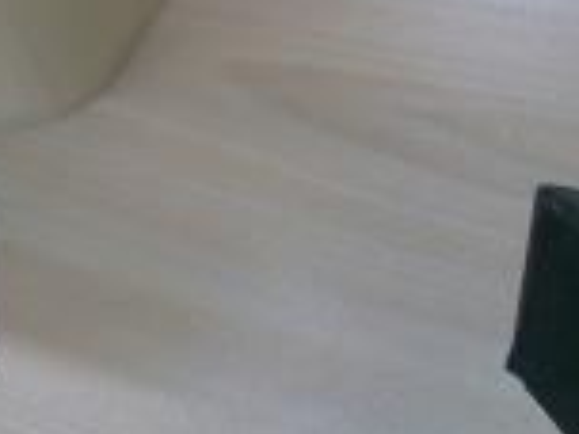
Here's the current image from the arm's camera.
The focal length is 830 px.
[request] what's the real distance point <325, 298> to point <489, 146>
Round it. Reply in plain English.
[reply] My estimate is 2 inches.
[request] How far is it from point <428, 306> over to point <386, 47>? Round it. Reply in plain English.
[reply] About 3 inches apart.
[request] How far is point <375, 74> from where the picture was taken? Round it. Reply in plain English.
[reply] 8 inches from the camera.
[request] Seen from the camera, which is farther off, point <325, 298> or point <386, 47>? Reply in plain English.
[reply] Point <386, 47> is further away.
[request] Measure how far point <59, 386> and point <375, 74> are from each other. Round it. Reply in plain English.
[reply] I get 4 inches.
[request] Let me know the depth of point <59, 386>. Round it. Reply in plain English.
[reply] 7 inches from the camera.
